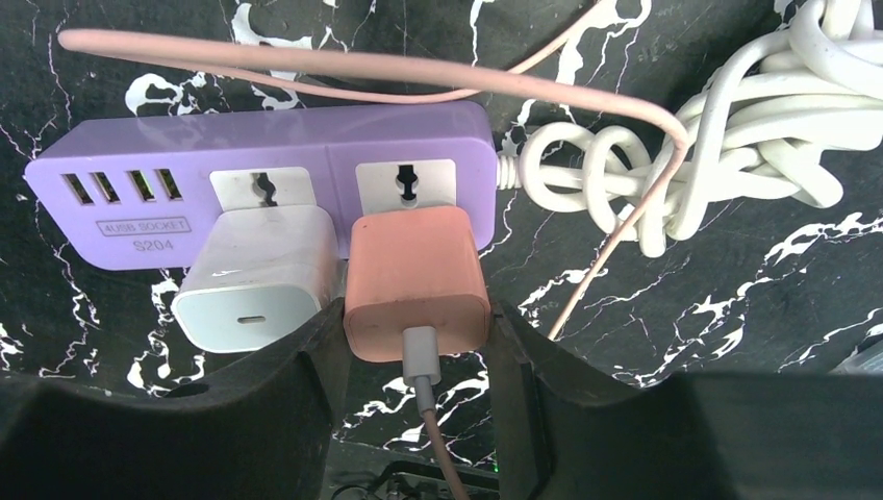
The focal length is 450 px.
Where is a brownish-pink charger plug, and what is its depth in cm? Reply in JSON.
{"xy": [414, 280], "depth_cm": 13.0}
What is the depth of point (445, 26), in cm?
15.2
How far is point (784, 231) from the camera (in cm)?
21.4
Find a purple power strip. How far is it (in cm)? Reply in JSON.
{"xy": [121, 158], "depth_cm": 14.6}
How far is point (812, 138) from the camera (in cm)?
14.1
